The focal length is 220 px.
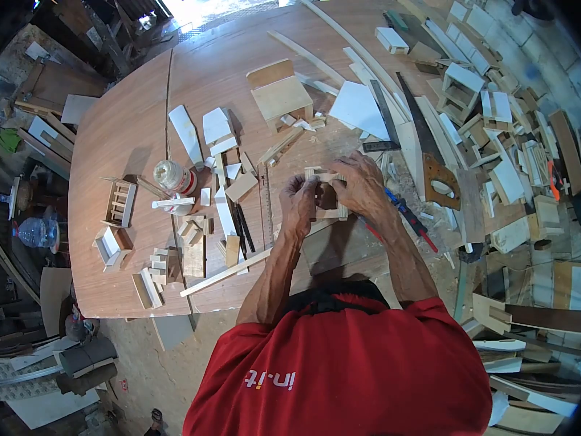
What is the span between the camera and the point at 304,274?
0.56 meters

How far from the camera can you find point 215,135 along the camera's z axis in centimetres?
60.9

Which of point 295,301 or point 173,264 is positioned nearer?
point 295,301

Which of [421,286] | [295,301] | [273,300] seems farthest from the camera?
[295,301]

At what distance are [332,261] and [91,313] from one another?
42.91 inches

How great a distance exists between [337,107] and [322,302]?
20.67 inches

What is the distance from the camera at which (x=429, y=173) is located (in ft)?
1.65

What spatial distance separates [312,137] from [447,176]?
400 mm

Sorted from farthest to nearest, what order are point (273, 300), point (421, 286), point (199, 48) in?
point (199, 48) > point (273, 300) > point (421, 286)

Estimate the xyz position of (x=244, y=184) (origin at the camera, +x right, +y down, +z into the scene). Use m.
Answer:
(-0.126, -0.091, 0.604)

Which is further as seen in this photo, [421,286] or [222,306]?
[222,306]

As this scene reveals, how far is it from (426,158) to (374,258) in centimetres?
30.8

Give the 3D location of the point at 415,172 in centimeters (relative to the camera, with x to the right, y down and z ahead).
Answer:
(35.0, -12.9, 54.7)

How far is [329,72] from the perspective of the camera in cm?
62.7

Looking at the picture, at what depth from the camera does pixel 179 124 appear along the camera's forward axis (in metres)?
0.68

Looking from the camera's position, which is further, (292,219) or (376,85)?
(376,85)

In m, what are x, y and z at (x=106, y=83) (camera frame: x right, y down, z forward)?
(-2.177, -1.659, 1.608)

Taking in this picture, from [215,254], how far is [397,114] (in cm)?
67.8

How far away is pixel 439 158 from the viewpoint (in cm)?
51.4

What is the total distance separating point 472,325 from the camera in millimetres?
1110

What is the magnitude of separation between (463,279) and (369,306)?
4.377 ft

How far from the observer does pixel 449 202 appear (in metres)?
0.49

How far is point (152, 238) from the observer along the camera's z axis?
0.64 m
